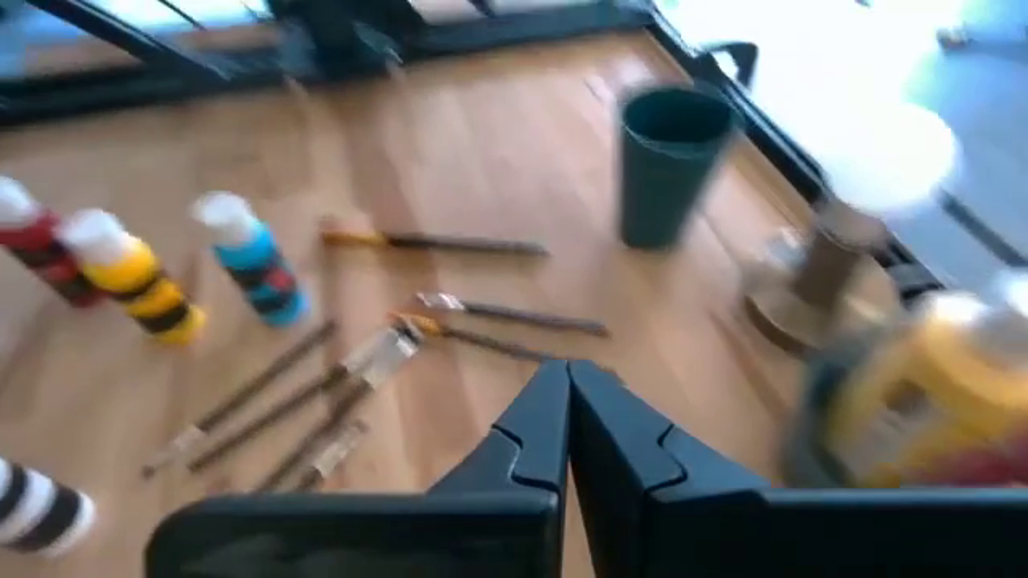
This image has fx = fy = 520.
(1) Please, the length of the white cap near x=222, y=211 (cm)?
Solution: around 3.7 centimetres
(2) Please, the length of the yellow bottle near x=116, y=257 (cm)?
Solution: around 10.2 centimetres
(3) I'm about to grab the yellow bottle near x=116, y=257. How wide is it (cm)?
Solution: around 3.5 centimetres
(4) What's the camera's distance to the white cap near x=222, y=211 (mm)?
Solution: around 298 millimetres
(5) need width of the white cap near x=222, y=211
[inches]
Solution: around 1.0 inches
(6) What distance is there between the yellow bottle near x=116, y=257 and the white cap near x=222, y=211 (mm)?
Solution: around 69 millimetres
